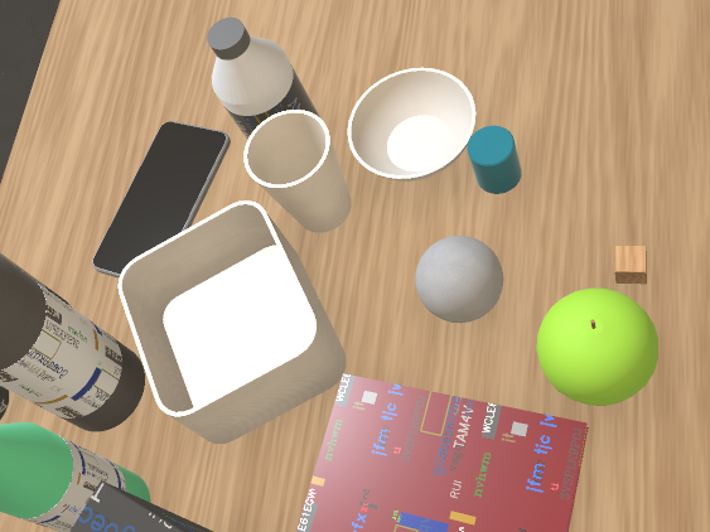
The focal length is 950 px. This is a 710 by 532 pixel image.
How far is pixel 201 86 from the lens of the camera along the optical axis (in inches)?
35.71

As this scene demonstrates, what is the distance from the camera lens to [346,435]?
2.310ft

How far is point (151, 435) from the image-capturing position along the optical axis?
30.01 inches

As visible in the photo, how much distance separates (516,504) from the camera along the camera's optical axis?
0.650m

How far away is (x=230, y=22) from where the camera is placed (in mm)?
714

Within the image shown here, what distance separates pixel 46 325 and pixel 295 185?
0.678ft

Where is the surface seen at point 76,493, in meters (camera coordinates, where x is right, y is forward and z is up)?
(-0.190, 0.642, -0.155)

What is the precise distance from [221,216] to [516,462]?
0.290 m

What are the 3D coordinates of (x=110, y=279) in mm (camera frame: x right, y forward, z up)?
(-218, 840, -12)

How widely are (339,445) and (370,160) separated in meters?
0.239

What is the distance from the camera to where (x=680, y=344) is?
26.71 inches

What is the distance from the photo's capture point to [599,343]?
24.40 inches

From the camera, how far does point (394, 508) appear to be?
672 millimetres

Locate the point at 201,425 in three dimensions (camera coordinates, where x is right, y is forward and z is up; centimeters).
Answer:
(-11.4, 69.8, -11.8)

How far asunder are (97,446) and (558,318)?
387mm

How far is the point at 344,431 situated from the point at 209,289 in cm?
18.3

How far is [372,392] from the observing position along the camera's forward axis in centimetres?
71.3

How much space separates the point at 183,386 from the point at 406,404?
0.186 meters
